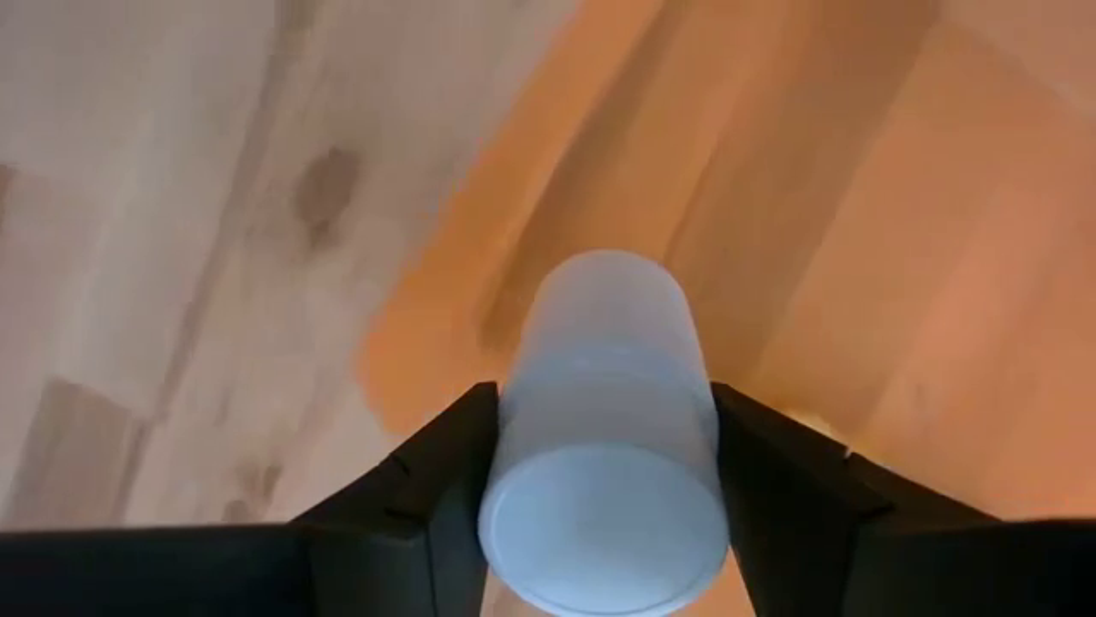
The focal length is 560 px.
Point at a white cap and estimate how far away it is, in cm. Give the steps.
Pixel: (603, 520)
Opposite edges: (480, 529), (726, 529)
Apparent span = 726 - 480 = 246 px
Physical span ≈ 3.5 cm
Distance = focal length * physical span / apparent span = 560 * 3.5 / 246 = 8.0 cm
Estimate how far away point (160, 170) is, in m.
0.179
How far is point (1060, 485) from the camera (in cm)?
18.6
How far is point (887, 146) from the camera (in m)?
0.173
